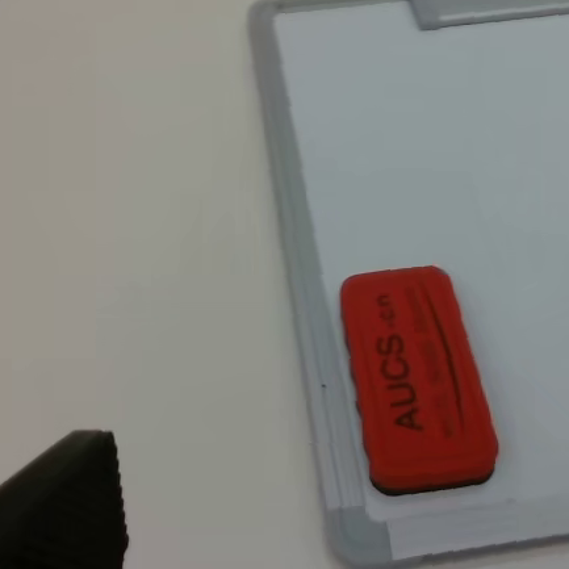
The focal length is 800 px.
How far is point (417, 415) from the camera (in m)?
0.363
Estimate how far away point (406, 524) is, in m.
0.347
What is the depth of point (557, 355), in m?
0.407
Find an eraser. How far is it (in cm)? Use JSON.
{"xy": [417, 380], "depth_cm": 37.4}
